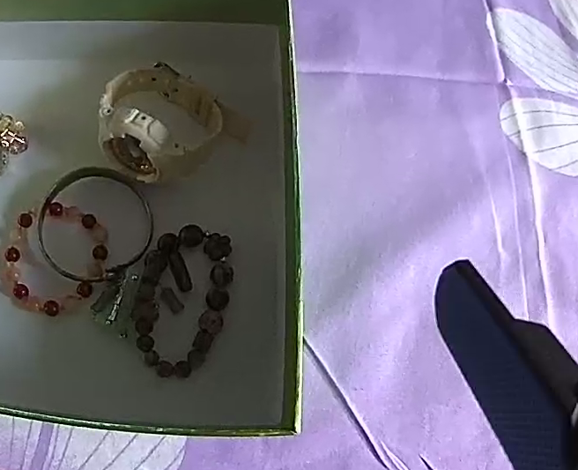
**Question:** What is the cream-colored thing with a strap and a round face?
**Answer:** It is a wristwatch.

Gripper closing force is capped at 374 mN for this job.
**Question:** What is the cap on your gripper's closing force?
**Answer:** 374 mN

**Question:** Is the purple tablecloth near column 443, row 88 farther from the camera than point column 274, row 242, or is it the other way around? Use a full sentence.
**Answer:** Given the purple tablecloth near column 443, row 88 and point column 274, row 242, the farther one from the lens is the purple tablecloth near column 443, row 88.

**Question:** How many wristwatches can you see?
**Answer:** Just one

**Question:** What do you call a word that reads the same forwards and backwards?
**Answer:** A word like that is called a palindrome.

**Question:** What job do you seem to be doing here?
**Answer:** Sorting or picking up jewelry

